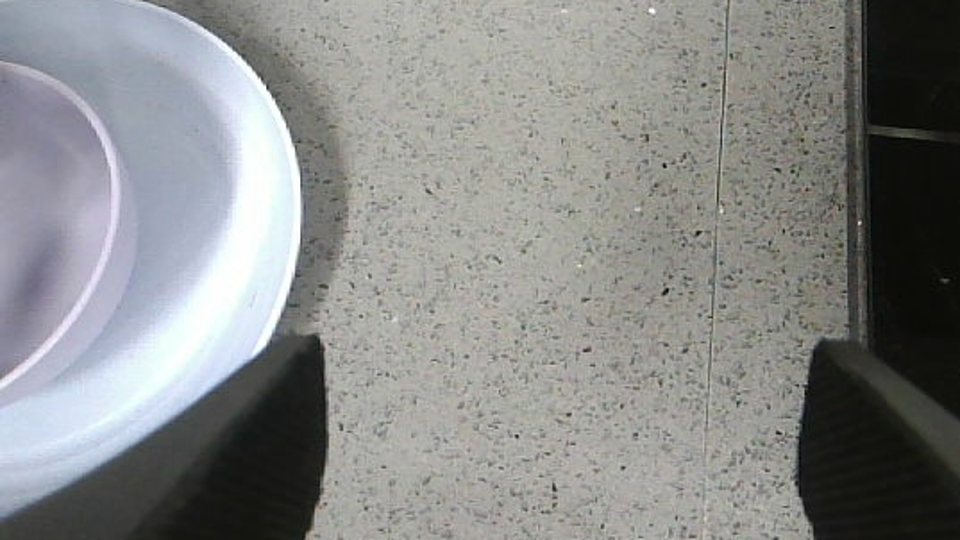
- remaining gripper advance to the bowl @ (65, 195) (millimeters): 228
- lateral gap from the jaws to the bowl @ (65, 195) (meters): left: 0.199
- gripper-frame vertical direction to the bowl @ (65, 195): down
